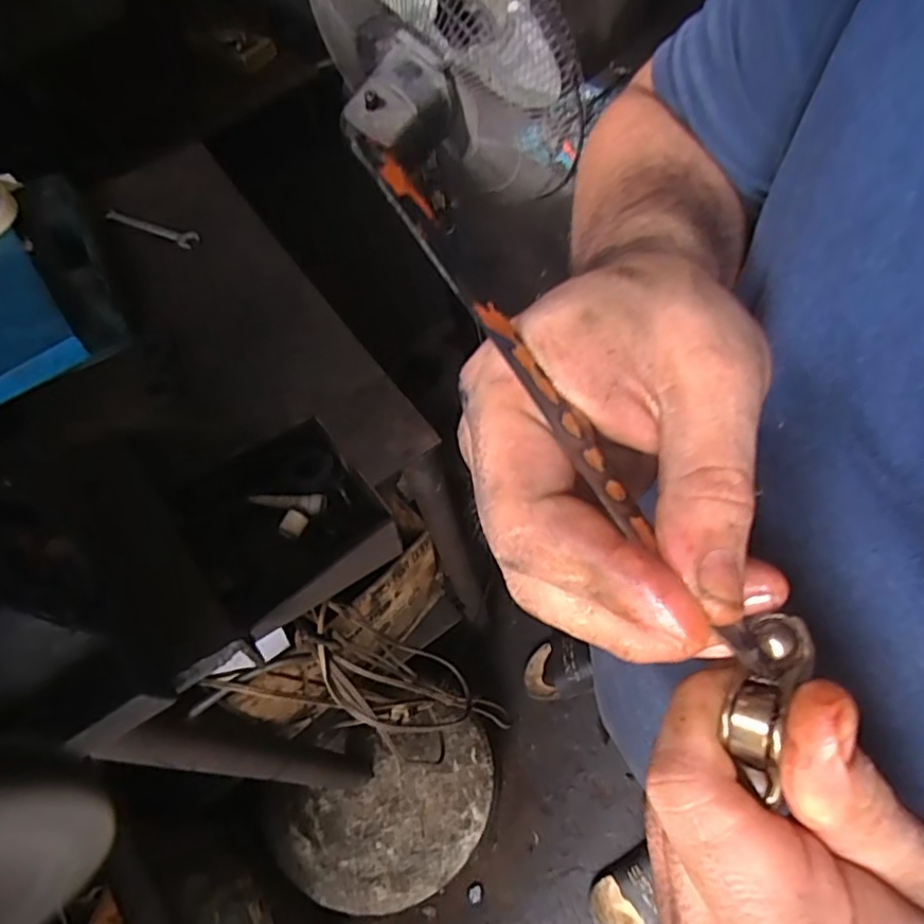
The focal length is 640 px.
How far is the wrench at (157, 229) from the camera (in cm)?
81.9
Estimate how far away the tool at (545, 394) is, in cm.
14.5
